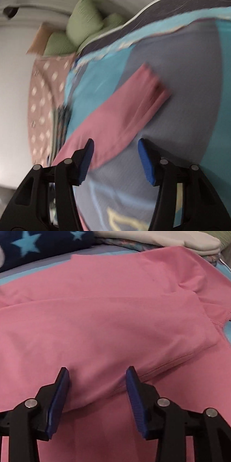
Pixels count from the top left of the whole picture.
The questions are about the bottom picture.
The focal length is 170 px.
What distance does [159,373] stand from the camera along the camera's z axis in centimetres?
14.2

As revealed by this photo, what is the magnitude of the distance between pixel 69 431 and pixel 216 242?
0.45 metres

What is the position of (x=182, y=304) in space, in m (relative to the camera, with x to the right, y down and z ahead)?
(0.085, -0.051, 0.194)

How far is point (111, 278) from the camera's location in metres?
0.20

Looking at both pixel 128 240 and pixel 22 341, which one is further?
pixel 128 240

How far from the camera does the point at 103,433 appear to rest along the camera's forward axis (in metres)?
0.11

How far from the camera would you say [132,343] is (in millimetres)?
152

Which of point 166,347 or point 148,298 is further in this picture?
point 148,298

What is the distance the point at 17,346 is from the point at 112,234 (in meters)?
0.30

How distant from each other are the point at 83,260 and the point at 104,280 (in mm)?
60

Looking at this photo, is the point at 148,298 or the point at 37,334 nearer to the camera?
the point at 37,334

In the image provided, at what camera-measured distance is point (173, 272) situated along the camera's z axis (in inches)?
8.77

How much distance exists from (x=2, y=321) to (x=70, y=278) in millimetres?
103

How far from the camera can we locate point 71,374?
0.13 m

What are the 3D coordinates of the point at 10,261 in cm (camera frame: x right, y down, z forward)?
(-19.7, -15.9, 23.7)

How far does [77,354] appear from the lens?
5.54 inches

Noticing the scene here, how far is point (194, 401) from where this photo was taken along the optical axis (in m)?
0.13
